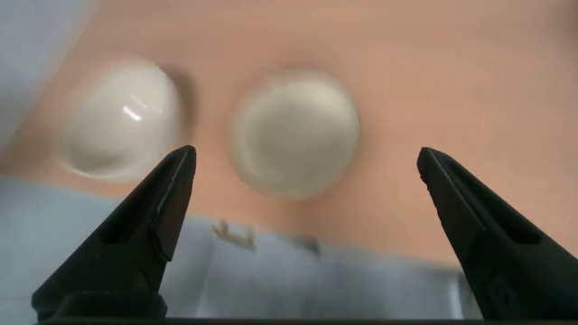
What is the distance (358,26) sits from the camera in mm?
384

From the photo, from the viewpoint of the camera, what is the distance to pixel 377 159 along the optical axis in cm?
29.8

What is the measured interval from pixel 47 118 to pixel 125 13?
232 mm

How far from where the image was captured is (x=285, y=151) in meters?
0.33

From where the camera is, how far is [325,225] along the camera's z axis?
0.28 metres

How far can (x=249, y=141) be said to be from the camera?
343mm

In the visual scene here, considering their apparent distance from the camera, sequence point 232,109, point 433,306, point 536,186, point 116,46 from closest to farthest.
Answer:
point 536,186 → point 232,109 → point 116,46 → point 433,306

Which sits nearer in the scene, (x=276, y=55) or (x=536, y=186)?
(x=536, y=186)

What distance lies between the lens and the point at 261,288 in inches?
39.73

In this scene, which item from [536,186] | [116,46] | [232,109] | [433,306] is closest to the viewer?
[536,186]

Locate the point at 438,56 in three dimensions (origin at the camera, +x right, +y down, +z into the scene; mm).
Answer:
(171, -120, 335)

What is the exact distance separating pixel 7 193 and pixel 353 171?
550mm

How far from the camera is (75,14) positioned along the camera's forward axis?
1.694 feet

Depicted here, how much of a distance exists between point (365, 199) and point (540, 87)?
20.9 cm

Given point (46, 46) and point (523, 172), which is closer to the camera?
point (523, 172)

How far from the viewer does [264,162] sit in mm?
327

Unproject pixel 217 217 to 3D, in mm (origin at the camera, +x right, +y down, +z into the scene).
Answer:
(-76, 59, 311)

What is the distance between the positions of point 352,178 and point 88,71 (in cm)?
46.5

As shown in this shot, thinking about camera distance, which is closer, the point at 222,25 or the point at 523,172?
the point at 523,172

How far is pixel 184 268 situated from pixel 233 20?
0.80m

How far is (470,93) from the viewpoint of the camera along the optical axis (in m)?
0.30

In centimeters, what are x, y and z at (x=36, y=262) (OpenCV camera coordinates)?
(-45.7, 18.3, 52.5)

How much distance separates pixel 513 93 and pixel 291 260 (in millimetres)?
853
